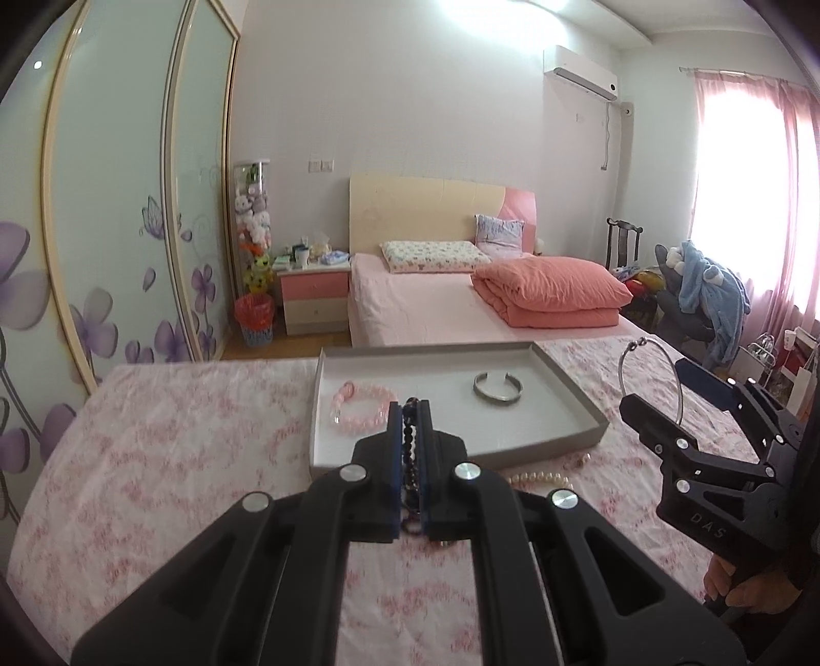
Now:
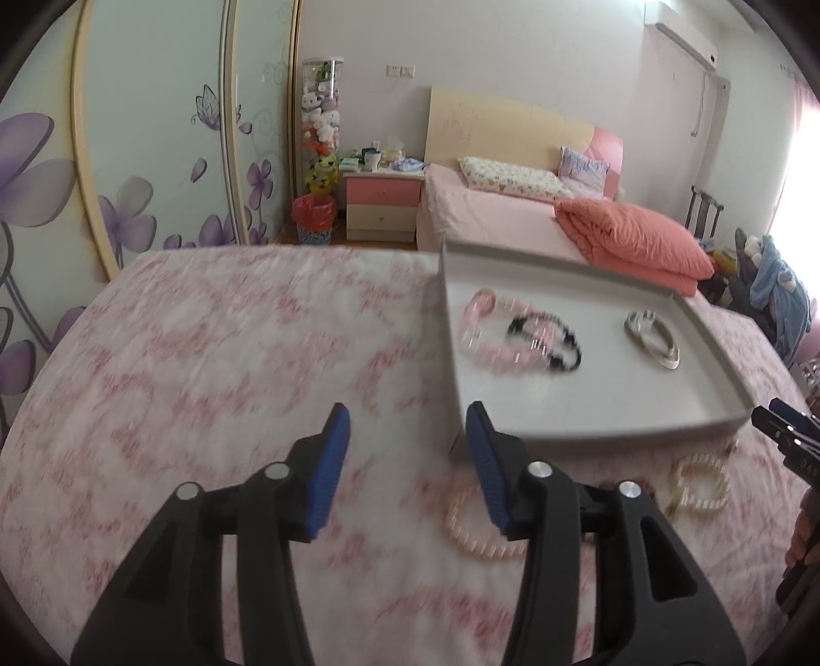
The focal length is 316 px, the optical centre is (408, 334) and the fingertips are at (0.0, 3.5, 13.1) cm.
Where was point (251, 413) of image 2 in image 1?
[207, 469]
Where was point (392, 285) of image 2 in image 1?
[291, 385]
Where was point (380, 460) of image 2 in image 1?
[276, 488]
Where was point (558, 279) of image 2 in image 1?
[416, 361]
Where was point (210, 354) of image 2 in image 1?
[180, 438]
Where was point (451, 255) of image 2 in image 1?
[328, 360]
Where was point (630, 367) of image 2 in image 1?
[472, 413]
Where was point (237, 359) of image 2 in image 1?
[196, 440]
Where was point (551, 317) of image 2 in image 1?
[396, 393]
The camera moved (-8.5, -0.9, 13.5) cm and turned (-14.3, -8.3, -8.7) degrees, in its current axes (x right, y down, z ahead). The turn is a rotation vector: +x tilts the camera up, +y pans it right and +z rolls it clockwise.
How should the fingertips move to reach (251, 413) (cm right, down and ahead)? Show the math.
Match in image 1: (207, 469)
Lens distortion: too large to triangulate
Depth by eye ≈ 17.5 cm
Right of the camera ≈ -9.8 cm
Down from the camera ≈ 5.0 cm
From the fingertips = (right, down, depth) − fingertips = (-9.8, 5.0, 17.5) − (0.0, 3.5, 13.1) = (-9.8, 1.5, 4.4) cm
If I closed now, would that point be between the fingertips? no
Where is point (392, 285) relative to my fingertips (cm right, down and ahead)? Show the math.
Match in image 1: (291, 385)
Lens distortion: too large to triangulate
Depth by eye ≈ 29.0 cm
Right of the camera = (x − centre x) × depth / focal length = (392 − 408) × 29.0 / 316 = -1.5 cm
Down from the camera = (y − centre y) × depth / focal length = (285 − 334) × 29.0 / 316 = -4.5 cm
From the fingertips = (right, down, depth) − fingertips = (-1.5, -4.5, 29.0) − (0.0, 3.5, 13.1) = (-1.5, -8.0, 15.9) cm
If I closed now, would that point be between the fingertips? no
